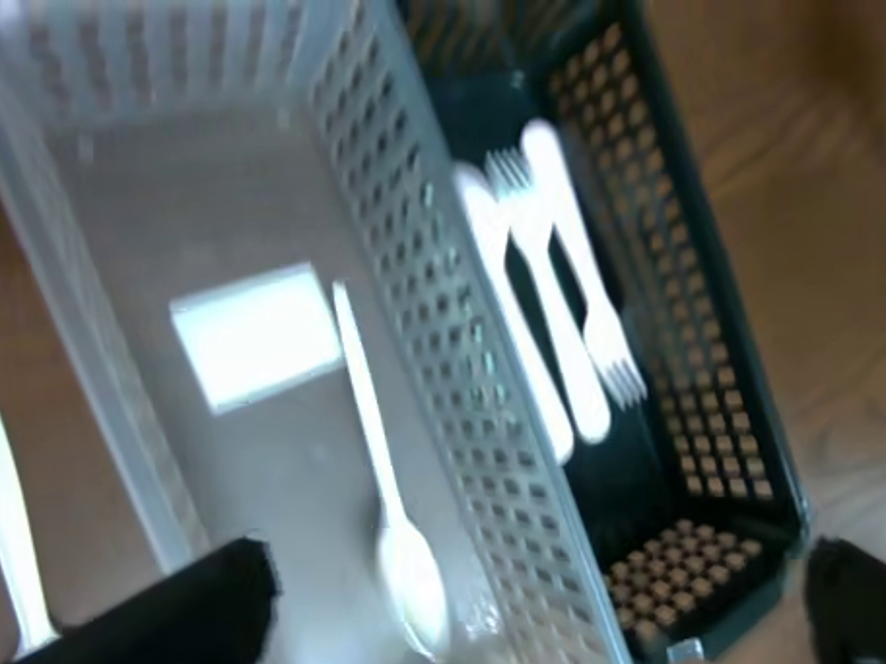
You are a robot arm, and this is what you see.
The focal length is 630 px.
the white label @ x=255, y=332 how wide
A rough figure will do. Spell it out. Two inches
